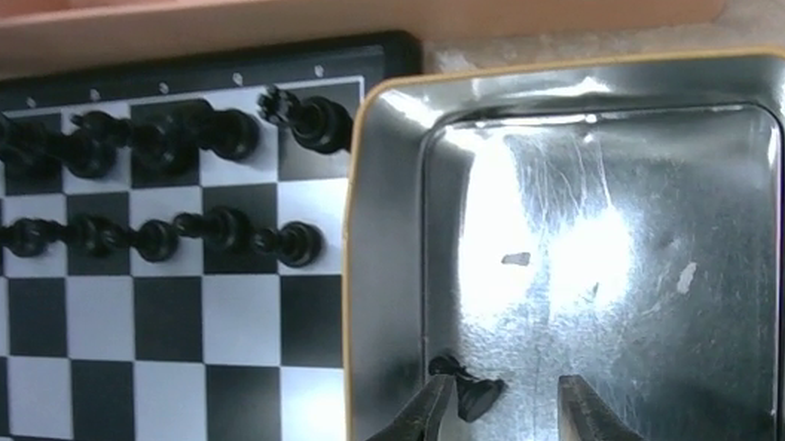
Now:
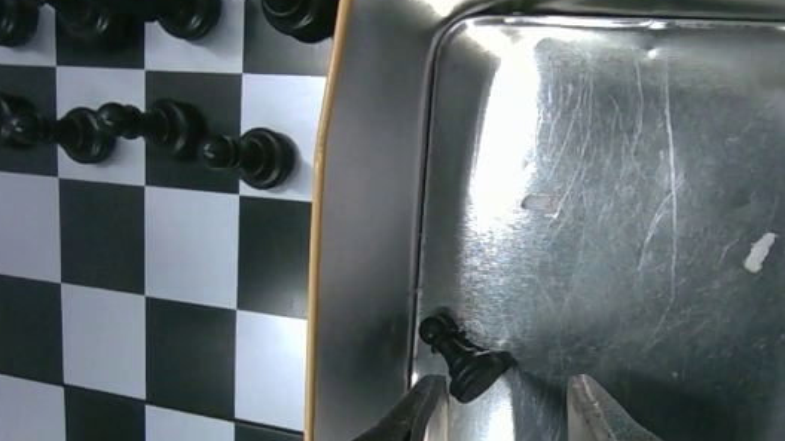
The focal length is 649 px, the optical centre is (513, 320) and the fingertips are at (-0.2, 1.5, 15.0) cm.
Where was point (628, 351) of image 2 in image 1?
[595, 367]
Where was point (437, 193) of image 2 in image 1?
[434, 259]
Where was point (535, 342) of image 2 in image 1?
[521, 369]
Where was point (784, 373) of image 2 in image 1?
[717, 370]
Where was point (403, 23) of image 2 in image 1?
[399, 134]
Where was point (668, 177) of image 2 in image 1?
[610, 228]
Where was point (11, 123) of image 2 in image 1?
[100, 237]
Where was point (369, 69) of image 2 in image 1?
[378, 169]
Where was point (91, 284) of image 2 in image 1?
[159, 359]
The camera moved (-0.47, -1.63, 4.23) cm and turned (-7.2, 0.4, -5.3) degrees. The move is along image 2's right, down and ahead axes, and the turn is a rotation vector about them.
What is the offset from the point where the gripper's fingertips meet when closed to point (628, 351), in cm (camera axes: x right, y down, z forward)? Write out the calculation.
Match in image 1: (595, 367)
Lens distortion: small
Corrected for the turn = (595, 367) rotated by (7.2, -0.4, 5.3) degrees = (589, 293)
Parallax in y = 293 − 351 = -58 px
Pixels from centre = 293 − 320 = -27 px
Depth = (focal length × move down − pixels from centre × move ahead) / parallax = (649 × (-1.63) − (-27) × 4.23) / (-58) = (-1057.87 − (-114.21)) / (-58) = -943.66 / (-58) = 16.3 cm
Right of the camera = (x − centre x) × depth / focal length = (628 − 513) × 16.3 / 649 = 2.9 cm
Down from the camera = (y − centre y) × depth / focal length = (351 − 320) × 16.3 / 649 = 0.8 cm
Offset = (right, down, depth) − fingertips = (2.9, 0.8, 16.3) − (-0.2, 1.5, 15.0) = (3.1, -0.7, 1.3) cm
Between the fingers? maybe
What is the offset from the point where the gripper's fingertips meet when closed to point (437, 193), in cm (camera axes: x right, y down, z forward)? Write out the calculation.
Match in image 1: (434, 259)
Lens distortion: small
Corrected for the turn = (434, 259) rotated by (7.2, -0.4, 5.3) degrees = (438, 168)
Parallax in y = 168 − 193 = -25 px
Pixels from centre = 168 − 320 = -152 px
Depth = (focal length × move down − pixels from centre × move ahead) / parallax = (649 × (-1.63) − (-152) × 4.23) / (-25) = (-1057.87 − (-642.96)) / (-25) = -414.91 / (-25) = 16.6 cm
Right of the camera = (x − centre x) × depth / focal length = (437 − 513) × 16.6 / 649 = -1.9 cm
Down from the camera = (y − centre y) × depth / focal length = (193 − 320) × 16.6 / 649 = -3.2 cm
Offset = (right, down, depth) − fingertips = (-1.9, -3.2, 16.6) − (-0.2, 1.5, 15.0) = (-1.7, -4.7, 1.6) cm
Between the fingers? no
